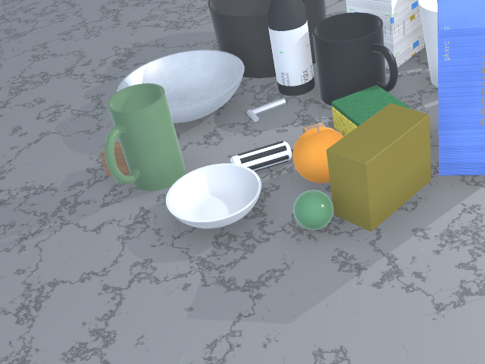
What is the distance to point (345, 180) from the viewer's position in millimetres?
654

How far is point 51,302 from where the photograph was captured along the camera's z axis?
26.16 inches

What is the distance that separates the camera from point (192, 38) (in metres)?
1.14

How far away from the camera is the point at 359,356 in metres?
0.55

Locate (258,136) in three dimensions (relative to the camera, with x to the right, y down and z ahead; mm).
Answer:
(20, -56, 849)

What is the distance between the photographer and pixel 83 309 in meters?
0.65

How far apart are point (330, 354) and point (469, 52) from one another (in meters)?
0.31

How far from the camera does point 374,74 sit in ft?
2.78

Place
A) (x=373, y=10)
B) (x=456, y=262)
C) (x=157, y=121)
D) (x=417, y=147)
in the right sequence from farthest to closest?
(x=373, y=10)
(x=157, y=121)
(x=417, y=147)
(x=456, y=262)

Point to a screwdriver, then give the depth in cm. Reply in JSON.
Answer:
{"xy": [264, 156], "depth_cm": 77.4}

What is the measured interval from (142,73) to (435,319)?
577mm

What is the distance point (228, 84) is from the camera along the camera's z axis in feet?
3.10

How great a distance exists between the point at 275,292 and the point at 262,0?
0.60m

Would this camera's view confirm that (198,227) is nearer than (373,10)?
Yes

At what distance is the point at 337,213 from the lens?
0.69 meters

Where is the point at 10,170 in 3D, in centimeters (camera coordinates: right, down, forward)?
(-30.4, -1.5, 88.8)

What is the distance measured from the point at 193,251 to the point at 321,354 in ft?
0.62

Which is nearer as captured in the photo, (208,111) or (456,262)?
(456,262)

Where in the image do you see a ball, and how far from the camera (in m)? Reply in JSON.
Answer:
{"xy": [313, 209], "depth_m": 0.659}
